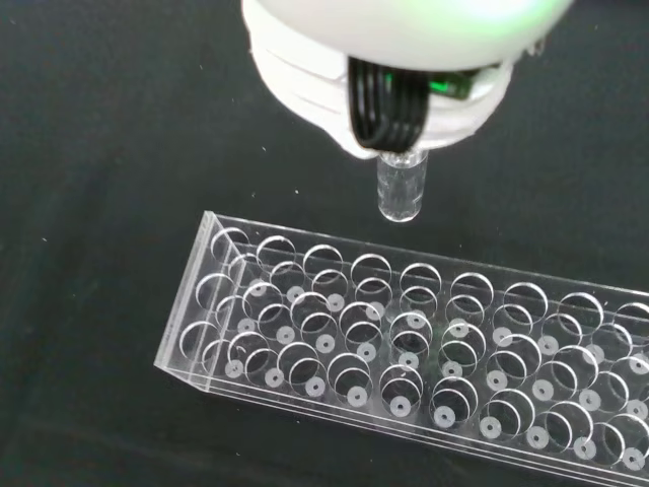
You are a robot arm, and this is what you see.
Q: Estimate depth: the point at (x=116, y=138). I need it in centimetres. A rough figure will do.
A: 42 centimetres
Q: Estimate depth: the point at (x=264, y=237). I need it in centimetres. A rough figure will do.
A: 32 centimetres
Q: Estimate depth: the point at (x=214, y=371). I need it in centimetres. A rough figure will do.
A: 35 centimetres
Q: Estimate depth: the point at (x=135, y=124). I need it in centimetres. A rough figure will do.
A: 42 centimetres
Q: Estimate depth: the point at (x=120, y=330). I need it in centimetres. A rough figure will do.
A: 37 centimetres
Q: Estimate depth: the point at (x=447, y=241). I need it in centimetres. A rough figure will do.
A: 37 centimetres
